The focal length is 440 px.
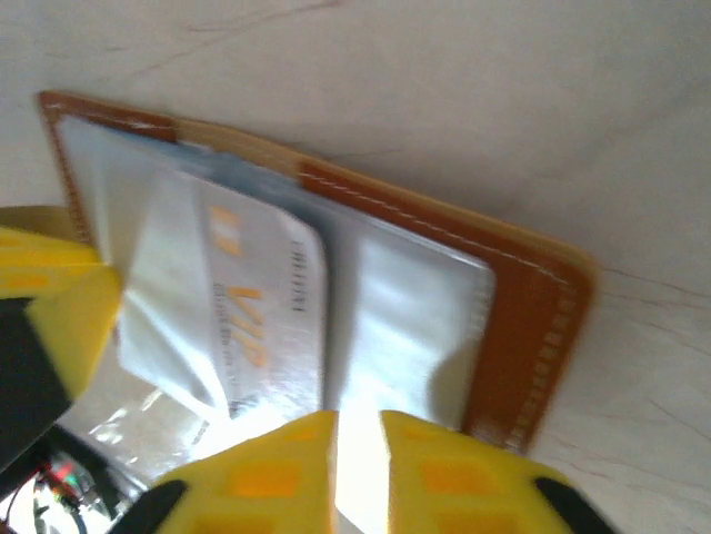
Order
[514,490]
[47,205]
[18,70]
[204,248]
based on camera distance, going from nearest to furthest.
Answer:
[514,490], [204,248], [18,70], [47,205]

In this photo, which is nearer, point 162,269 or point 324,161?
point 324,161

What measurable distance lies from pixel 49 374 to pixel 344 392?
0.08m

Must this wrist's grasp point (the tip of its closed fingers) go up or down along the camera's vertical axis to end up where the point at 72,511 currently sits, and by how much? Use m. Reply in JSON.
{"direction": "down", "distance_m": 0.167}

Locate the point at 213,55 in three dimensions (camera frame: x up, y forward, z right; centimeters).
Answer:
(4.7, 9.6, -3.0)

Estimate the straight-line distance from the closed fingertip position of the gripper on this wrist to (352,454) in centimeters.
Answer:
4.1

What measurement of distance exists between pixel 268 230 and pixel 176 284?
4.7 centimetres

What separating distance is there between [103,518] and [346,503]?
0.962 feet

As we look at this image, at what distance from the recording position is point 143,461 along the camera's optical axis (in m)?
0.25

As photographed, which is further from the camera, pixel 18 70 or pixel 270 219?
pixel 18 70

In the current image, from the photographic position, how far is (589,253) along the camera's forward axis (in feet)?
0.25

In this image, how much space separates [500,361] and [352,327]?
3.3 centimetres

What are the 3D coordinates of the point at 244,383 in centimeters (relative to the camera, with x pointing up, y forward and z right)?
(-3.4, 12.9, -3.1)

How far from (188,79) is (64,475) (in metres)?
0.36

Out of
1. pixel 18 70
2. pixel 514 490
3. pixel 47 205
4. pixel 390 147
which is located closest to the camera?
pixel 514 490

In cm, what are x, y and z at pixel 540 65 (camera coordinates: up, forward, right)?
(3.1, 6.7, 2.9)

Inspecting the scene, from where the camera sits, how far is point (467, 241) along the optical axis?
81 mm

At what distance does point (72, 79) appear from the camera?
12.5 cm

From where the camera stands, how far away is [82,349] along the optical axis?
0.13m

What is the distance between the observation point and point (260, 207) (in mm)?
94

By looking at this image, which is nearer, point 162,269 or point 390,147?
point 390,147

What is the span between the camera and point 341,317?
102mm

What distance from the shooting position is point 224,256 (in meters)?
0.11

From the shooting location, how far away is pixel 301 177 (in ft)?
0.31

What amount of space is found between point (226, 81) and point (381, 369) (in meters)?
0.07

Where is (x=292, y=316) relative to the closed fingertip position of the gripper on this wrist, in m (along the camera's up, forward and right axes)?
(0.024, 0.012, -0.015)

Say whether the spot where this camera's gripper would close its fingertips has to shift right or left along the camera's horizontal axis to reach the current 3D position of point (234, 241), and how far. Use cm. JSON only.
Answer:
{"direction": "left", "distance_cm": 2.9}
